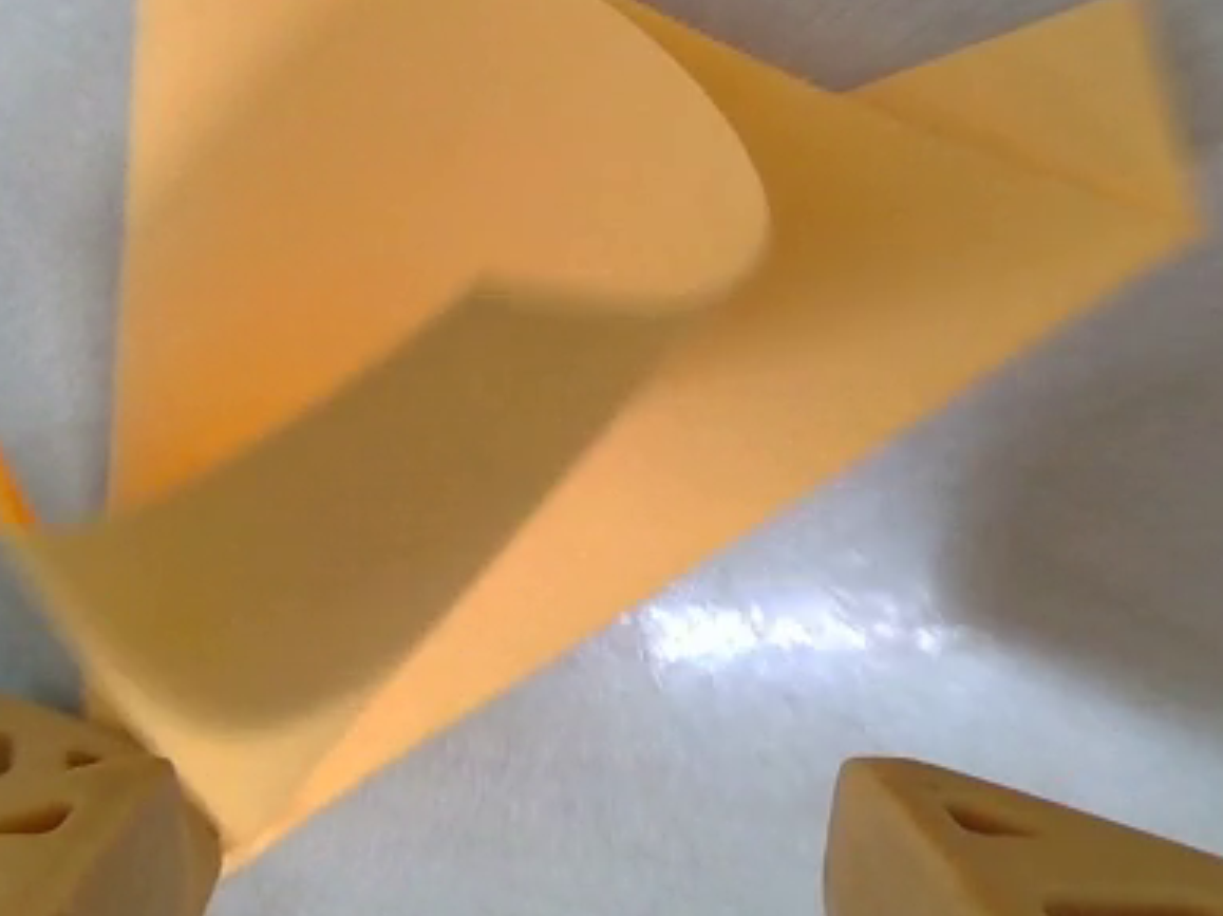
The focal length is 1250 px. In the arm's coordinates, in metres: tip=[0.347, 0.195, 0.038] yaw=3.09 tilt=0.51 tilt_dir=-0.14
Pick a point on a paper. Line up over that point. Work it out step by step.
Paper: at (419, 340)
Going straight down, the gripper lands at: (663, 617)
Gap right in the image ≈ -0.021 m
Gap up in the image ≈ 0.026 m
Image right, in the arm's axes = (cos(yaw), sin(yaw)) = (cos(3.09), sin(3.09)) = (-0.999, 0.052)
Image up, in the arm's axes = (-sin(yaw), cos(yaw)) = (-0.052, -0.999)
Move = gap right × image right + gap up × image up = -0.021 × (-0.999, 0.052) + 0.026 × (-0.052, -0.999) = (0.020, -0.027) m
Goal = tip + move = (0.347, 0.195) + (0.020, -0.027) = (0.367, 0.168) m
Distance to move = √(0.020² + (-0.027)²) = 0.034 m
Lined up already (within 0.02 m)? 0.034 ≥ 0.02, so no
